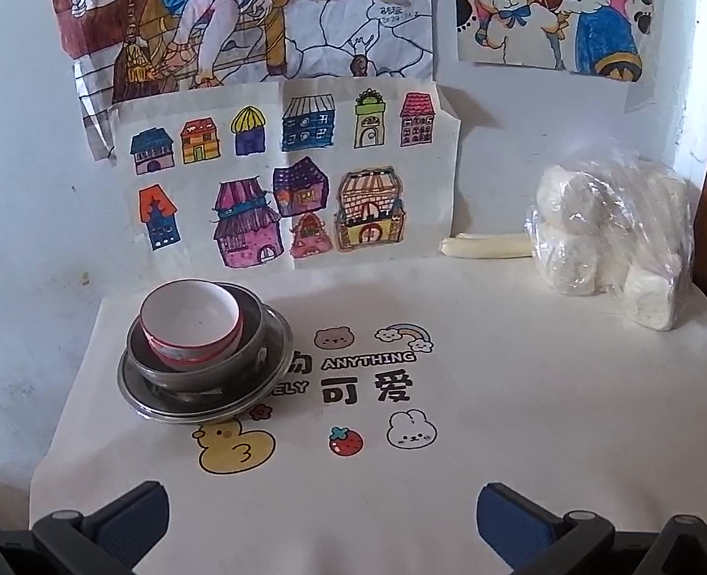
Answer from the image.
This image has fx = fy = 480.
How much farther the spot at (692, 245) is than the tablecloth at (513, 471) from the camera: 10 centimeters.
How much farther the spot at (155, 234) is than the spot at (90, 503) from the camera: 22 centimeters.
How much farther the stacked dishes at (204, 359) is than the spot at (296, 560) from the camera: 9 centimeters.
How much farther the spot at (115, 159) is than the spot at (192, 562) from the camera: 19 centimeters.
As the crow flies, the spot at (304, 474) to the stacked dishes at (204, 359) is 12 centimeters.
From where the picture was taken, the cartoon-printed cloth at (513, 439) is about 36 centimeters away.
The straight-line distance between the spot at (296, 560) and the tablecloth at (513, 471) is 18 centimeters.
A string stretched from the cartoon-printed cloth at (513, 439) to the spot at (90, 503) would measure 35 centimeters.
